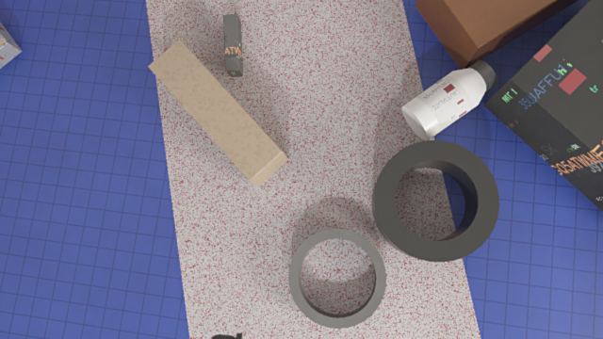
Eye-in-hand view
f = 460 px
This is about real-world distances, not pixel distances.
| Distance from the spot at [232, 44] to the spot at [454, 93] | 23.8 cm |
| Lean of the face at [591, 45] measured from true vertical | 90° |
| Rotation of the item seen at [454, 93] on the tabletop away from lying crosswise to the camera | 35° |
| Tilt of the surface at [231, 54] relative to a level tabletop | 0° |
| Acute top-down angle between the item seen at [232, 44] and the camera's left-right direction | 87° |
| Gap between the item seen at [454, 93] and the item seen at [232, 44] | 17.7 cm |
